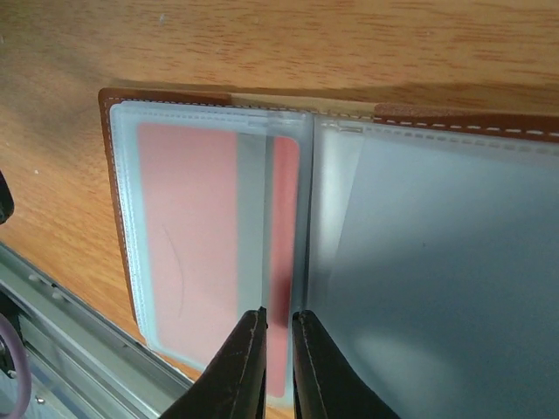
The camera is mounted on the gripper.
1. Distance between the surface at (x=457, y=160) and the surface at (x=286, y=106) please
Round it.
4 centimeters or so.
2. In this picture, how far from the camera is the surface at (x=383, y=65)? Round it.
I'd say 8 centimeters.
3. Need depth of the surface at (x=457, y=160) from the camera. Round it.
That's 7 centimeters.
